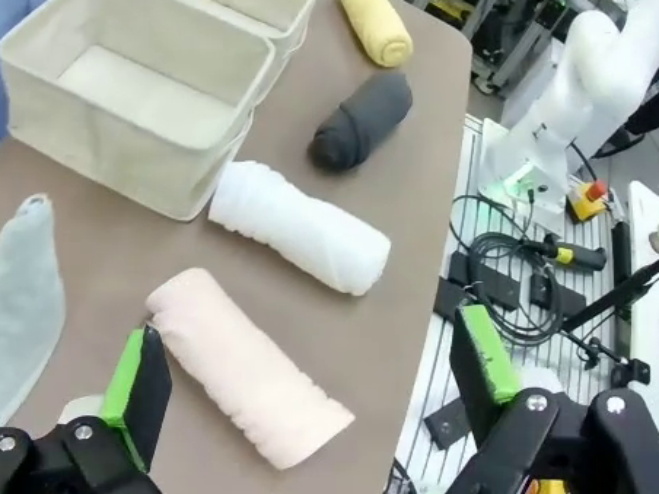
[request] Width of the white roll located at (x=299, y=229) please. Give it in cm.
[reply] 8cm
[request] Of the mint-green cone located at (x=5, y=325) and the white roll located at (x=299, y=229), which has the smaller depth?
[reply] the mint-green cone
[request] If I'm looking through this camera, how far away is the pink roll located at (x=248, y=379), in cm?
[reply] 47cm
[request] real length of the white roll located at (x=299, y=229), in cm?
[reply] 21cm
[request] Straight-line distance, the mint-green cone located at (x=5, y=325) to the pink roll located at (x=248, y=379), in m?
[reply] 0.22m
